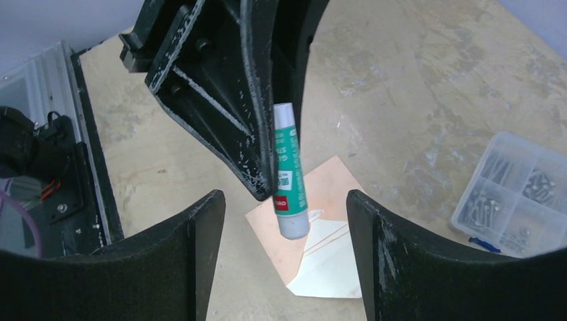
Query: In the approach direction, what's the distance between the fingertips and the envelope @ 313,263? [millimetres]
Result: Roughly 86 millimetres.
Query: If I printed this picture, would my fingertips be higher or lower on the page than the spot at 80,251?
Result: In the picture, the fingertips appear higher than the spot at 80,251.
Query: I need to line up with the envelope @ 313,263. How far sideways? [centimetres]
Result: For the envelope @ 313,263: 3.5 centimetres to the right.
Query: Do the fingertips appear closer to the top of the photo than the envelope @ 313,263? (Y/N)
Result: Y.
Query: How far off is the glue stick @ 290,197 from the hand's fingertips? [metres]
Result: Around 0.012 metres, I'd say.
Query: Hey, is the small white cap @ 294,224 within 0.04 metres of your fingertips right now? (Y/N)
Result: Y
